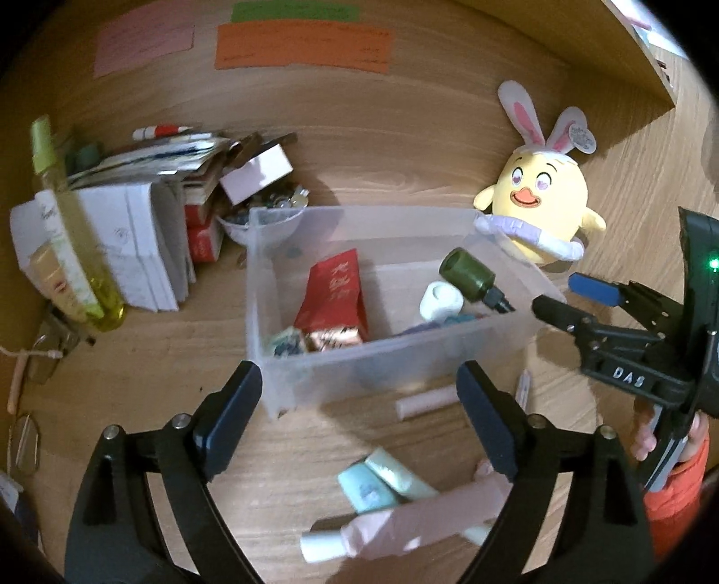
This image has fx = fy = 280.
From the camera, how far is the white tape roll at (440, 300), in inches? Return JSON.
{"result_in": 9.9}
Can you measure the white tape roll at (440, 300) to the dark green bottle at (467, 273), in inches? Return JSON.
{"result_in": 2.0}
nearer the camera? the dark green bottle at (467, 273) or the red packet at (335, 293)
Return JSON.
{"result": "red packet"}
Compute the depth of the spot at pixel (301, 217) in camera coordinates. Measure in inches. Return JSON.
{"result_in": 9.9}
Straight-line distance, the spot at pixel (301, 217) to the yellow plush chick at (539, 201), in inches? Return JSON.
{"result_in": 11.9}
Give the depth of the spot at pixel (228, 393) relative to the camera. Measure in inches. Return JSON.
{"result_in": 3.2}
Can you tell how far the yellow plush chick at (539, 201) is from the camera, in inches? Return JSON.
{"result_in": 11.7}
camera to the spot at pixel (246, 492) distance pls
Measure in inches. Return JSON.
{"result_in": 5.3}
